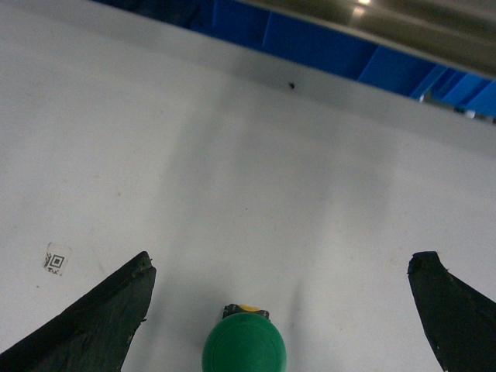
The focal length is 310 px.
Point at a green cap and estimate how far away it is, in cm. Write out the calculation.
Location: (244, 351)
Edge pixels: (205, 342), (283, 342)
Size in the image = 283 - 205 = 78 px
Actual size ≈ 3.5 cm
Distance from the camera = focal length × actual size / size in the image = 310 × 3.5 / 78 = 13.9 cm
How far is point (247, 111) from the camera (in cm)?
27.0
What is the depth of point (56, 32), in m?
0.285
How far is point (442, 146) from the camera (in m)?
0.272
